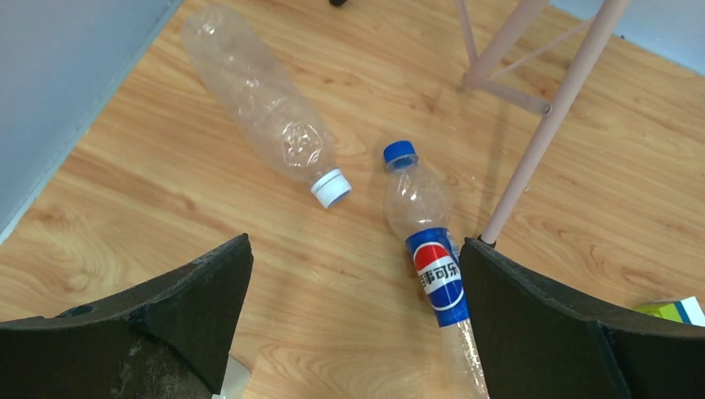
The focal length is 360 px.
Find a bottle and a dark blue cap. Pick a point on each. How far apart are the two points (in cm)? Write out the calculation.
Bottle: at (241, 71), depth ≈ 32.0 cm
Dark blue cap: at (400, 149), depth ≈ 33.5 cm
Difference across the image ≈ 15.9 cm
Depth difference = 33.5 - 32.0 = 1.5 cm
Total distance = sqrt(difference across the image^2 + depth difference^2) = sqrt(15.9^2 + 1.5^2) = 16.0 cm
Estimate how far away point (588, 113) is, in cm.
44.8
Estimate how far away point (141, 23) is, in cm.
35.2
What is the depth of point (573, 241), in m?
0.38
